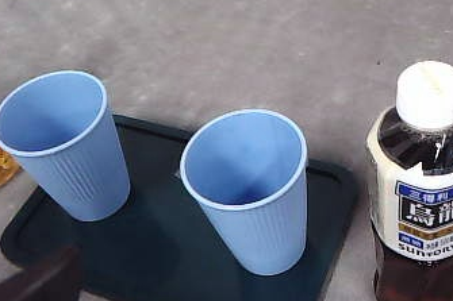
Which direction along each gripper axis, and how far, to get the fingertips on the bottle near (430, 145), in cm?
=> Move the gripper 7.2 cm to the right, 4.5 cm down and 16.1 cm forward.
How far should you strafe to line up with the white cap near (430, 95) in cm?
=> Probably 6.9 cm to the right.
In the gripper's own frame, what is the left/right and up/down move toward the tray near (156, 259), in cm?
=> The in-plane displacement from the gripper axis to the tray near (156, 259) amounts to 9.3 cm to the left and 20.1 cm down.
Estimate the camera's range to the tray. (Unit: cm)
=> The tray sits about 47.0 cm away.
